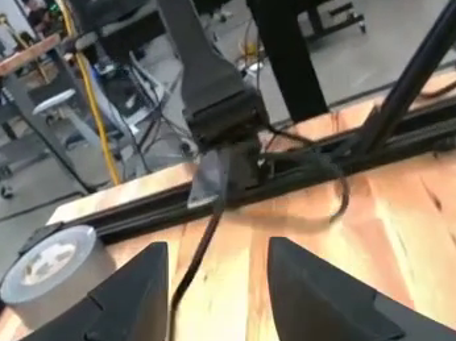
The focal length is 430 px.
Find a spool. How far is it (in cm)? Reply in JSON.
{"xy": [66, 265], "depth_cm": 50.6}
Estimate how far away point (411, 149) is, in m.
0.458
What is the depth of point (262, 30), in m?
0.832
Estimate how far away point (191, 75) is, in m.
0.471
